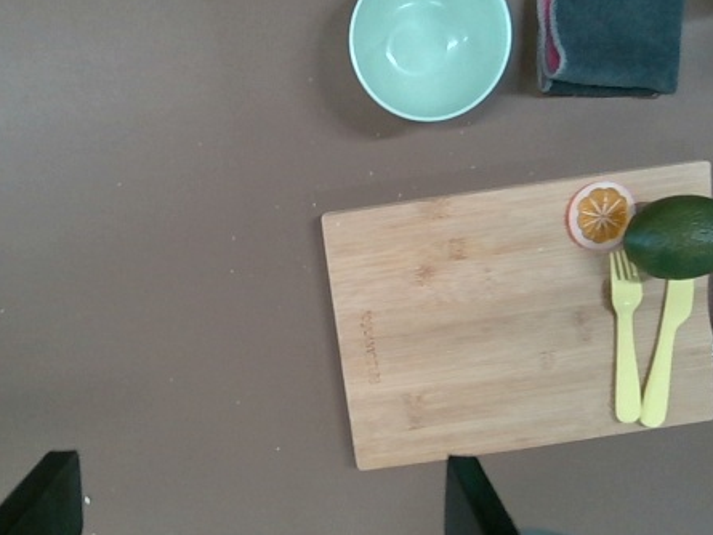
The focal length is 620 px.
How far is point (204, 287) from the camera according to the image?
0.538 meters

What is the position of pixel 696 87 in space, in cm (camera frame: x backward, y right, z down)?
(-53.4, 28.4, -15.2)

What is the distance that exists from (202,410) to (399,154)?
0.953ft

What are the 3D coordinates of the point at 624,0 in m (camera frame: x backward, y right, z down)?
(-0.496, 0.211, -0.211)

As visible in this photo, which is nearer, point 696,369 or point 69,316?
point 69,316

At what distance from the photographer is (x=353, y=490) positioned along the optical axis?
0.593 metres

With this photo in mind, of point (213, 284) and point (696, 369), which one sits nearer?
point (213, 284)

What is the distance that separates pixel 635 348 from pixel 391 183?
0.260 meters

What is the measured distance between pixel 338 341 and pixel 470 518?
1.378 ft

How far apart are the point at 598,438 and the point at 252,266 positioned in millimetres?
358

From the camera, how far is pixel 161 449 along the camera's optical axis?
1.867 ft

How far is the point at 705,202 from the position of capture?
492 millimetres

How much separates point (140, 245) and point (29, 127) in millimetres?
135

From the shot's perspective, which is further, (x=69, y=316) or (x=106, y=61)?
(x=69, y=316)

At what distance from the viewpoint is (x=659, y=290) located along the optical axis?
555 mm

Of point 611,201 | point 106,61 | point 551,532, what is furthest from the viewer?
point 551,532

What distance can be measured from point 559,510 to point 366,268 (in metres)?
0.307

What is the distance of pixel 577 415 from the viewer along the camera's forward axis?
57.9cm

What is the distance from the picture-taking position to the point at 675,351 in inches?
22.44

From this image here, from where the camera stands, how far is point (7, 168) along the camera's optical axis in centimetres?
50.2

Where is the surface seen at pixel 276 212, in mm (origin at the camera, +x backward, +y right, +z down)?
(-529, -69, -48)

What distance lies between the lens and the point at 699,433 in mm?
606

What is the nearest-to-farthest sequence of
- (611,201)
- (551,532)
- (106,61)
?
(106,61) < (611,201) < (551,532)
